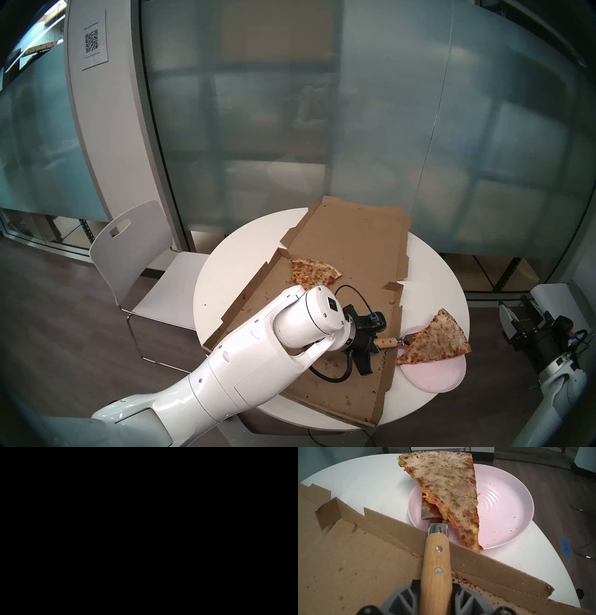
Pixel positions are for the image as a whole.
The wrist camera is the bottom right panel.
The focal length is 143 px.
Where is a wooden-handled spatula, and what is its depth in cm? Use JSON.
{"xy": [435, 559], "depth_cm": 13.0}
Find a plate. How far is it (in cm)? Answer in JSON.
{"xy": [504, 505], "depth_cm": 21.7}
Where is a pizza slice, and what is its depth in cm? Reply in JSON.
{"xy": [445, 480], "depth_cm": 21.1}
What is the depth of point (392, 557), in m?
0.189
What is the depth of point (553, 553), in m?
0.174
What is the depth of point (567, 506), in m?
1.135
